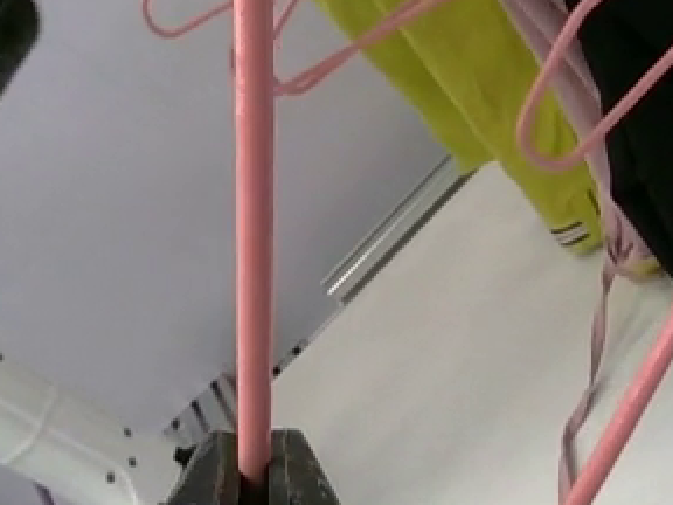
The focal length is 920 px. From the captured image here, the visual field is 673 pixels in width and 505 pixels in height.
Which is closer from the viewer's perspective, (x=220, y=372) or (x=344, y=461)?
(x=344, y=461)

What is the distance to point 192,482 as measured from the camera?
0.113 metres

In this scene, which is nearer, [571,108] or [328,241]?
[571,108]

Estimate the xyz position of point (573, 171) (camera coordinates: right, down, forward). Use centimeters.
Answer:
(16.2, -5.4, 64.6)

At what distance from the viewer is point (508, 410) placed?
26.65 inches

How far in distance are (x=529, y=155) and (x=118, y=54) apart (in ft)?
1.298

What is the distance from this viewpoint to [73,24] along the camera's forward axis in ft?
2.626

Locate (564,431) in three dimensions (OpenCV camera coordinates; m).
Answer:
(0.156, 0.123, 0.630)

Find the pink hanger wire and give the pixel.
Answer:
[248,101]

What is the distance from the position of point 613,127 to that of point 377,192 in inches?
19.56

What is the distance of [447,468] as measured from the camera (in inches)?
26.66

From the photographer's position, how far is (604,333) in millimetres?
663

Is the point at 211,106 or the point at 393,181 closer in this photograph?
the point at 211,106

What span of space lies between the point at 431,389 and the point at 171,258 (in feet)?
1.014

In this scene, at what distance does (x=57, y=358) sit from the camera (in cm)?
90.7

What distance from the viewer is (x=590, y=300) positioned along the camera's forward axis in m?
0.692

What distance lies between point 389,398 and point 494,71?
11.80 inches

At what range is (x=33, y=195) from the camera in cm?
84.2
